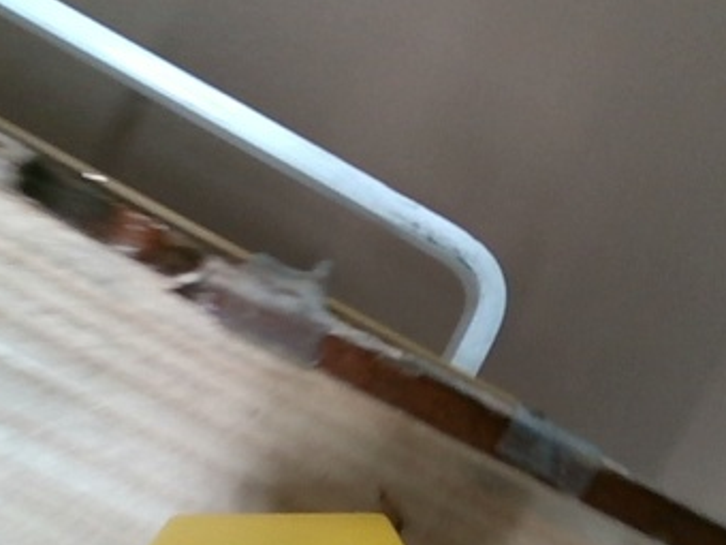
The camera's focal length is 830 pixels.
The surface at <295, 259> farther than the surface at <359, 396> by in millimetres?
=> 169 millimetres behind.
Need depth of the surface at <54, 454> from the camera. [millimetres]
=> About 220 millimetres.
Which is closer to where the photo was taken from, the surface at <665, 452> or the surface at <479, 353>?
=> The nearer one is the surface at <479, 353>.
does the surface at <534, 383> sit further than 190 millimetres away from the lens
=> yes
